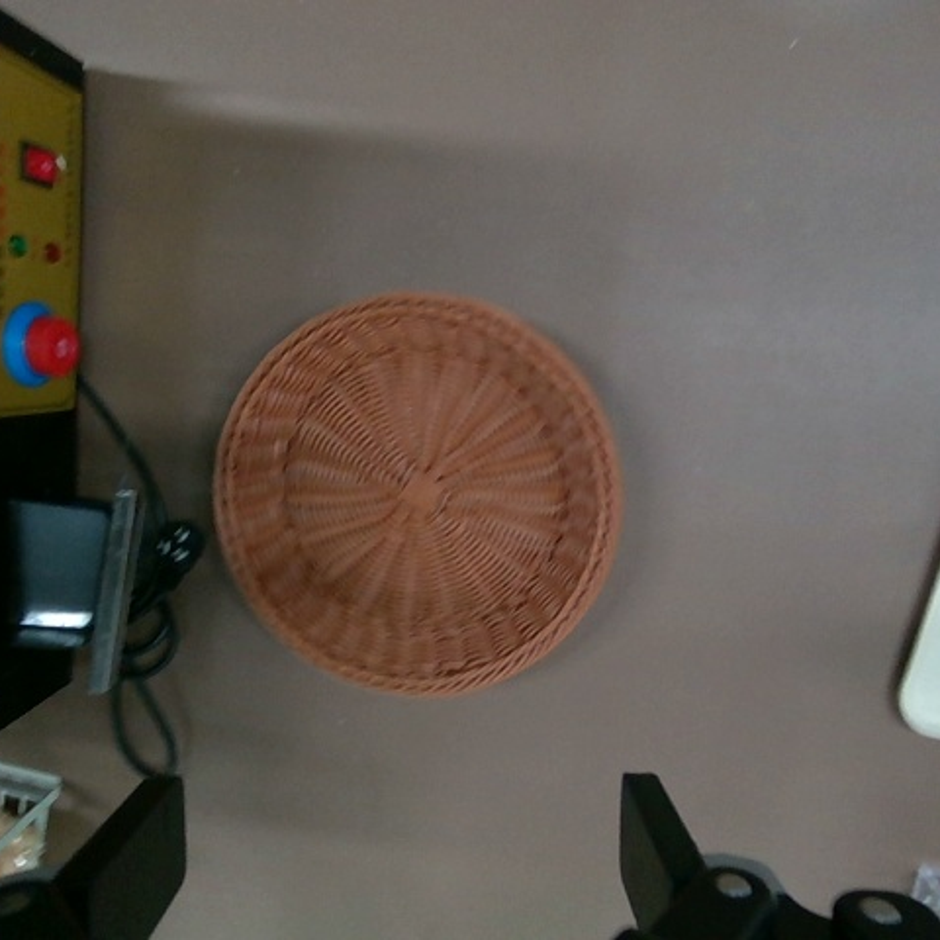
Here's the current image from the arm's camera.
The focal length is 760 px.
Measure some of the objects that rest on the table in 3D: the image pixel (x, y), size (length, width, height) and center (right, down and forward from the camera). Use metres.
round wicker basket: [416, 494], [0.282, 0.280, 0.054], [-0.037, 0.019, 0.569] m

